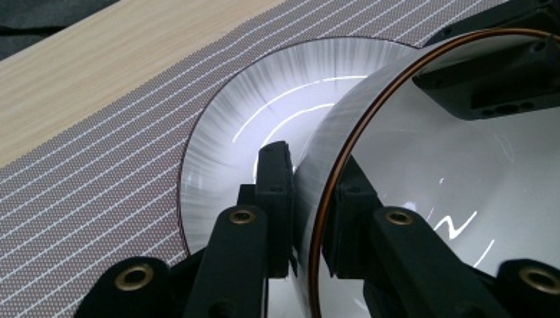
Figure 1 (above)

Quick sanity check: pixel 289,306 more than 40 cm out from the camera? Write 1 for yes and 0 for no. 0
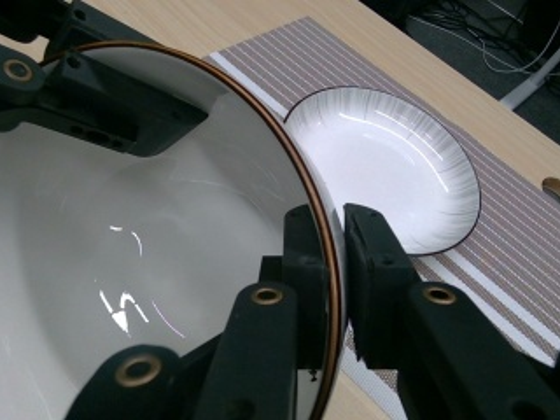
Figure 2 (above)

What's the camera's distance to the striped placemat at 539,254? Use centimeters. 34.3
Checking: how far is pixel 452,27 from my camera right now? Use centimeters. 195.3
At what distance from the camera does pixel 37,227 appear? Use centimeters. 13.6
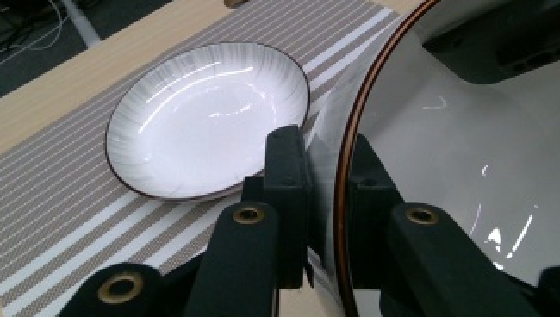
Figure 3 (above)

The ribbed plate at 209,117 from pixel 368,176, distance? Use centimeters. 28.8
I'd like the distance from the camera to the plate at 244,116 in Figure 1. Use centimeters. 19.7
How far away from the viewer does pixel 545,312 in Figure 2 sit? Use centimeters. 30.9
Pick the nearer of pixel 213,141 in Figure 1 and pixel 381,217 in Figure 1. pixel 381,217 in Figure 1
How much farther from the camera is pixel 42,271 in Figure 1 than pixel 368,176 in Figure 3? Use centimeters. 10.5
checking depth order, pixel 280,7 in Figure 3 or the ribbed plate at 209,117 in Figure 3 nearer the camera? ribbed plate at 209,117 in Figure 3
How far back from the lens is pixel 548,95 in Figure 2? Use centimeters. 182.4
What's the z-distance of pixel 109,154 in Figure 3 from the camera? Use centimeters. 31.1
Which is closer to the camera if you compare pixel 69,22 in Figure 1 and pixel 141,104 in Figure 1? pixel 141,104 in Figure 1
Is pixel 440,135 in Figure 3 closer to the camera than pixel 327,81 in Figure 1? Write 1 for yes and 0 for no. 1
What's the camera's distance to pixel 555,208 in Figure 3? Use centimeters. 13.4
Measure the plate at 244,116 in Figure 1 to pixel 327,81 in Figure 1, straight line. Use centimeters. 6.0
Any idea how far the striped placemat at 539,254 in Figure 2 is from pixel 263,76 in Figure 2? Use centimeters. 32.0
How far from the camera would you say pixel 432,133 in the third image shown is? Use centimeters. 13.3
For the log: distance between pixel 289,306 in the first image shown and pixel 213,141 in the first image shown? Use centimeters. 9.8
